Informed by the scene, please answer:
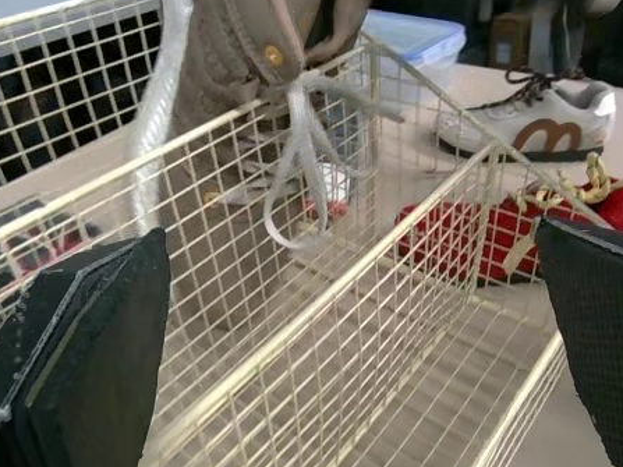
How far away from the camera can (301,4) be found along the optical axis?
0.212m

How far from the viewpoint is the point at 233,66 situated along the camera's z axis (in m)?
0.213

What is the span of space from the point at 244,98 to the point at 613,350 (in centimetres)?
17.4

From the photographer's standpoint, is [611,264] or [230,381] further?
[230,381]

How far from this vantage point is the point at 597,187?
0.398 metres

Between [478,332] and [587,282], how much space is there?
302 mm

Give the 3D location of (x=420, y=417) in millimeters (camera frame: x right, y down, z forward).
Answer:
(63, 106, 325)

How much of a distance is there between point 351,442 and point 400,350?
7.3 cm

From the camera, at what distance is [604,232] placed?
0.087m

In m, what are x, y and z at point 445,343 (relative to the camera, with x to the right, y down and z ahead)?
(0.089, 0.072, 0.370)

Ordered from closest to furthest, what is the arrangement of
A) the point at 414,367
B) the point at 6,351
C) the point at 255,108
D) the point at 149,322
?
1. the point at 6,351
2. the point at 149,322
3. the point at 255,108
4. the point at 414,367

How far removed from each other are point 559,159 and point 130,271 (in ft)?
1.832

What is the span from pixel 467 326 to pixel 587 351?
0.303 metres

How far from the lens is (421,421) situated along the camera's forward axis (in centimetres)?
32.2

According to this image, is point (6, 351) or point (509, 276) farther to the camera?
point (509, 276)

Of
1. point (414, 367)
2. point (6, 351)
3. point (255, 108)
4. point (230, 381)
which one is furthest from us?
point (414, 367)

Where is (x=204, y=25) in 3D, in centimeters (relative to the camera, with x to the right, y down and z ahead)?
(-4.2, -8.3, 21.3)

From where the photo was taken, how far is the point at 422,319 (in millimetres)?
379

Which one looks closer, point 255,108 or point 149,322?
point 149,322

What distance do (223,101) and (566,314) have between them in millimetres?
169

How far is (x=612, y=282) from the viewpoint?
0.257 feet

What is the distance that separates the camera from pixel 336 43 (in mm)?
238

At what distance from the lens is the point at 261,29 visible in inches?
7.73
